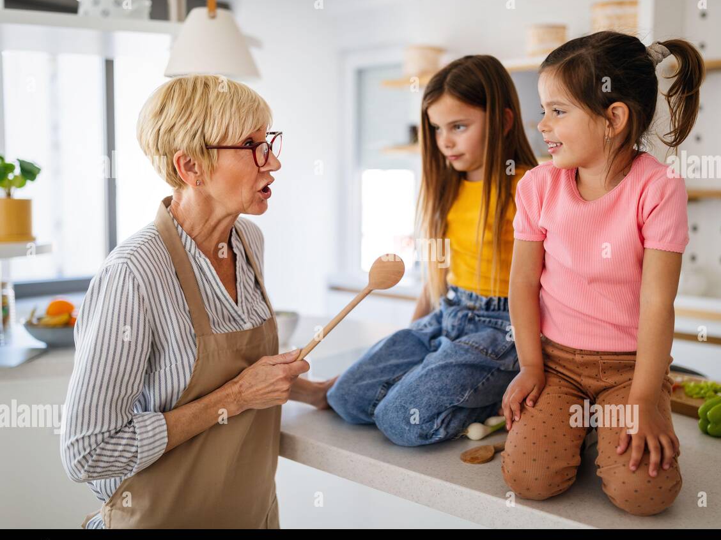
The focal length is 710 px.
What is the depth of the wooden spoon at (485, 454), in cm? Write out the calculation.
Opposite edges: (460, 458), (503, 449)
Physical size across the line of sight ≈ 7.7 cm
Size in pixels = √((503 - 460)² + (458 - 449)²) = 44 px
Distance = focal length × physical size / size in pixels = 710 × 7.7 / 44 = 124.2 cm
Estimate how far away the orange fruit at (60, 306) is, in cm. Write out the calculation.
Opposite edges: (45, 309), (74, 306)
Physical size across the line of sight ≈ 8.0 cm
Size in pixels = √((74 - 45)² + (309 - 306)²) = 29 px
Distance = focal length × physical size / size in pixels = 710 × 8.0 / 29 = 195.9 cm
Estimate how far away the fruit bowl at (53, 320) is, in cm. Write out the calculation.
Opposite edges: (24, 323), (75, 323)
Physical size across the line of sight ≈ 13.6 cm
Size in pixels = 75 - 24 = 51 px
Distance = focal length × physical size / size in pixels = 710 × 13.6 / 51 = 189.3 cm
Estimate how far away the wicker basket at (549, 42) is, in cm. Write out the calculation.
Opposite edges: (527, 39), (567, 39)
Physical size across the line of sight ≈ 18.4 cm
Size in pixels = 567 - 527 = 40 px
Distance = focal length × physical size / size in pixels = 710 × 18.4 / 40 = 326.6 cm
